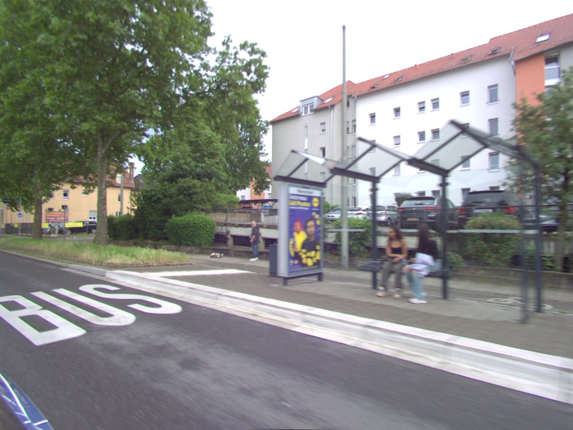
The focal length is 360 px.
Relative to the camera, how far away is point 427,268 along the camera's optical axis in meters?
6.22

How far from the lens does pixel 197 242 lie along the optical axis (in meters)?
19.3

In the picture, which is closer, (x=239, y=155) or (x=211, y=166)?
(x=211, y=166)

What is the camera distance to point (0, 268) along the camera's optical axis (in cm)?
1204

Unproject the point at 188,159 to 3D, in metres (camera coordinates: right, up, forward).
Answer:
(-6.95, 3.81, 25.67)

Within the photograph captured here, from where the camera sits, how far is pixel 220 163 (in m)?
26.6

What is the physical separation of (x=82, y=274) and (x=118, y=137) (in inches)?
244

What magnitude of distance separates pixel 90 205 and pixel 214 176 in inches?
1684

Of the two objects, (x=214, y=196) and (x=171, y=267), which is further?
(x=214, y=196)

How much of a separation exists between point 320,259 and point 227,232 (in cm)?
1167

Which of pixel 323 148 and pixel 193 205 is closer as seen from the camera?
pixel 193 205

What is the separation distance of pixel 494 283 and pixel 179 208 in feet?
58.3

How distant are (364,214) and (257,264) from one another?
4.49 meters

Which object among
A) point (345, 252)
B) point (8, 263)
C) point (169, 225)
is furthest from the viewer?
point (169, 225)

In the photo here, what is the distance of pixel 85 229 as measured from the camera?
4290 cm

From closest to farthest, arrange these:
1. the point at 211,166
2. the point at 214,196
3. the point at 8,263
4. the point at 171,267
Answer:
the point at 171,267 → the point at 8,263 → the point at 214,196 → the point at 211,166

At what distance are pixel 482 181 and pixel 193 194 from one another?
890 inches

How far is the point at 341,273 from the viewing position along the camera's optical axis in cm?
1132

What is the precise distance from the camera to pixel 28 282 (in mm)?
9132

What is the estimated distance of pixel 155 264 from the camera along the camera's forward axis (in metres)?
11.5

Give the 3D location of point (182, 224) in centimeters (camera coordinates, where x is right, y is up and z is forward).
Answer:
(-580, -50, 2006)

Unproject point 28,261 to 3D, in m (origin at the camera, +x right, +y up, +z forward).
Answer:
(-10.20, -1.78, 14.37)

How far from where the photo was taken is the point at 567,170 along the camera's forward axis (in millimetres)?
9436
